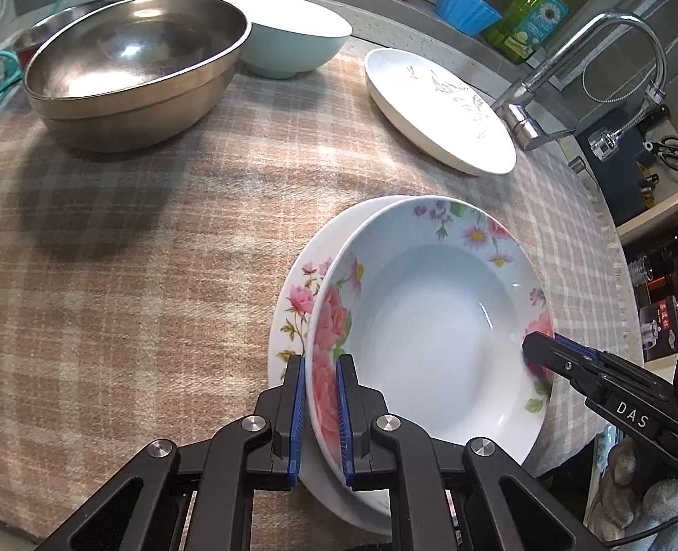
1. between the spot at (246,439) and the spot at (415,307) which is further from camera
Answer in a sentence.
Of the pair the spot at (246,439) and the spot at (415,307), the one farther out is the spot at (415,307).
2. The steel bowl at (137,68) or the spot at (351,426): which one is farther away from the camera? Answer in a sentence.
Checking the steel bowl at (137,68) against the spot at (351,426), the farther from the camera turns out to be the steel bowl at (137,68).
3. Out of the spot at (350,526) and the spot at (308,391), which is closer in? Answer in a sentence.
Looking at the spot at (350,526) and the spot at (308,391), the camera sits closer to the spot at (308,391).
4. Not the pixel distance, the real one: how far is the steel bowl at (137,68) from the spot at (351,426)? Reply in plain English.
Straight-line distance, the steel bowl at (137,68) to the spot at (351,426): 24.7 centimetres.
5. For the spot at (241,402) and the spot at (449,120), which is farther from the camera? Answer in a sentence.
Of the spot at (241,402) and the spot at (449,120), the one with the larger depth is the spot at (449,120).
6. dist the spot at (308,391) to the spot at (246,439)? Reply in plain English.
Straight-line distance, the spot at (308,391) to the spot at (246,439): 4.0 centimetres.
